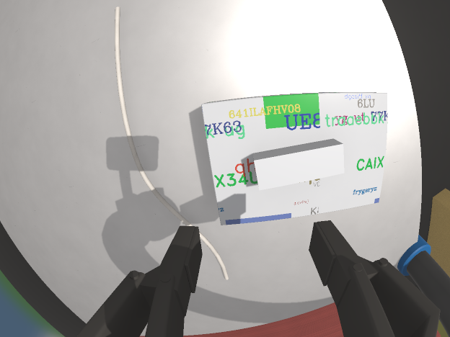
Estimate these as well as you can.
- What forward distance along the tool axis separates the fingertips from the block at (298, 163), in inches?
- 3.1 inches
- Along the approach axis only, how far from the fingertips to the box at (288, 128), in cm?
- 10.2 centimetres
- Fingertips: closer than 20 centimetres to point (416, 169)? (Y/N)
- N
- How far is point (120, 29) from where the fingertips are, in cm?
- 28.8 centimetres
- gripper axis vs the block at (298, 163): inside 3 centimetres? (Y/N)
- N
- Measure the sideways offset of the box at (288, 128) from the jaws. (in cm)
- 3.9 centimetres right
